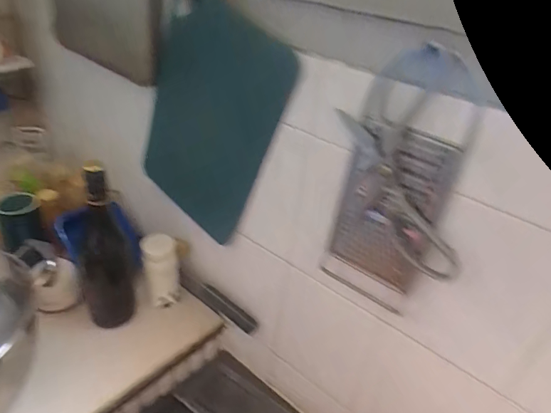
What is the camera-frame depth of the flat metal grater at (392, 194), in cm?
43.0
